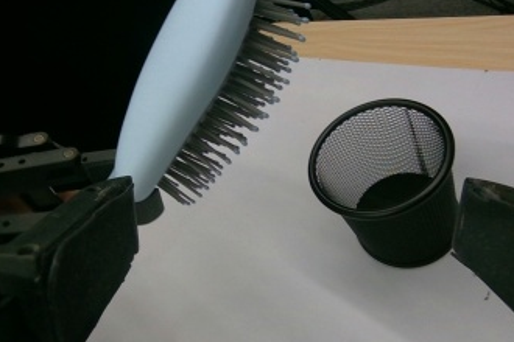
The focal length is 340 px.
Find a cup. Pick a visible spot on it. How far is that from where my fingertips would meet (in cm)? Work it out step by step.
Where the fingertips would meet: pixel (290, 187), depth ≈ 11.2 cm
Cup: pixel (380, 162), depth ≈ 28.3 cm
Ahead = object depth - fingertip depth = 28.3 - 11.2 = 17.1 cm
Right of the fingertips ≈ 8.9 cm
Down from the fingertips ≈ -1.1 cm
Distance = √(ahead² + right² + down²) = √(17.1² + 8.9² + (-1.1)²) = 19.3 cm
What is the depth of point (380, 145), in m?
0.266
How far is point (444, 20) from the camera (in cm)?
40.4
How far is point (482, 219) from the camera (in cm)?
8.1
